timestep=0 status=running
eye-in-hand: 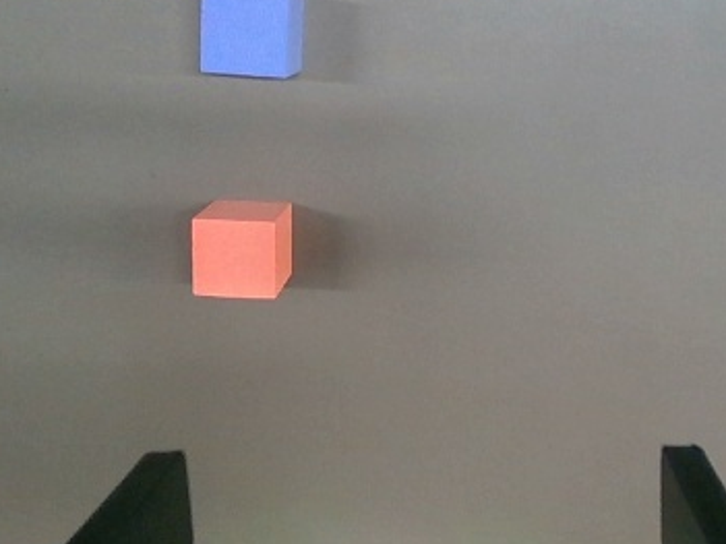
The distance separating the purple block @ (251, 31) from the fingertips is 448 millimeters.
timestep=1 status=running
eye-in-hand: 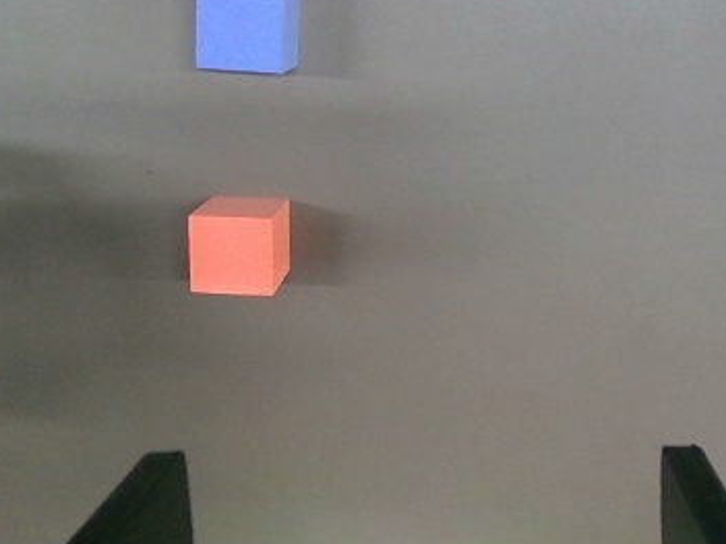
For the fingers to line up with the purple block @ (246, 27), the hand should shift 146 millimeters to the left.
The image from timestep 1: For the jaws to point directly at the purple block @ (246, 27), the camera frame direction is up.
